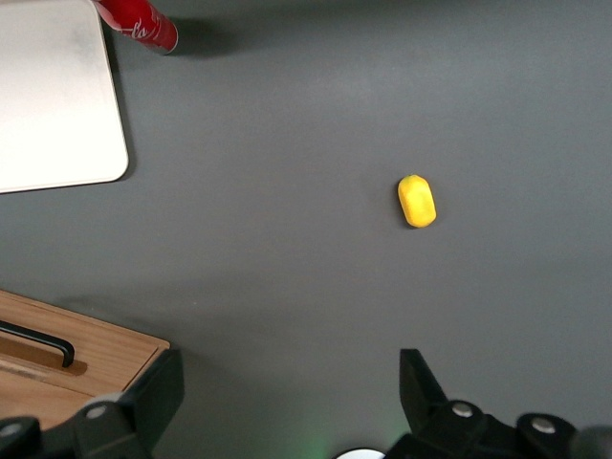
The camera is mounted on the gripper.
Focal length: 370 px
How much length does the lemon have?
approx. 8.0 centimetres
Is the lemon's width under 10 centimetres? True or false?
true
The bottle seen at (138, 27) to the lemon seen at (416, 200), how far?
approx. 41.8 centimetres
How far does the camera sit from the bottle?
approx. 42.3 centimetres
